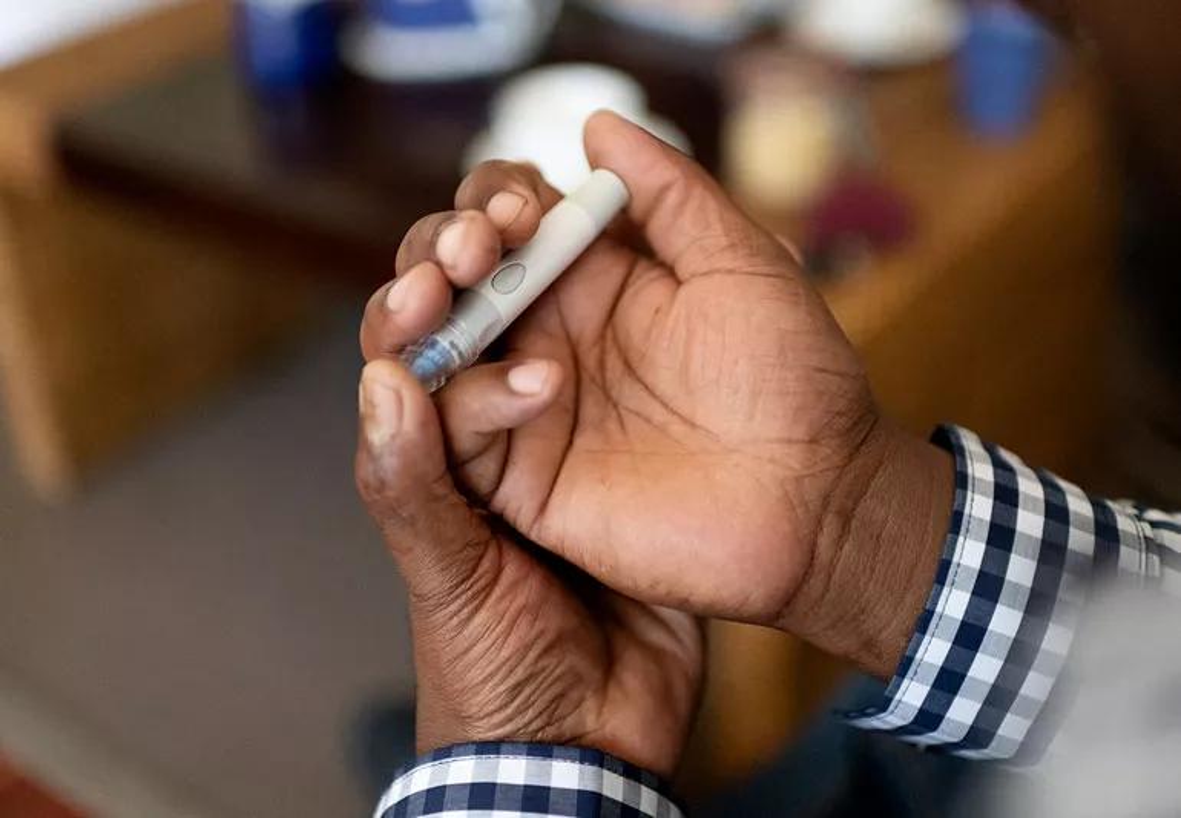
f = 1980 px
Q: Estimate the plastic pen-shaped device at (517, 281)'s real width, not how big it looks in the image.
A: 1.7 centimeters
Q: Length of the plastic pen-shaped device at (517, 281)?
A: 9.3 centimeters
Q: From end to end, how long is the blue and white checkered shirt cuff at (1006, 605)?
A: 10.0 centimeters
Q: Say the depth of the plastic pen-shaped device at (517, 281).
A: 64.5 centimeters
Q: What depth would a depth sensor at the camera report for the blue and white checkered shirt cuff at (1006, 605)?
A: 67.0 centimeters
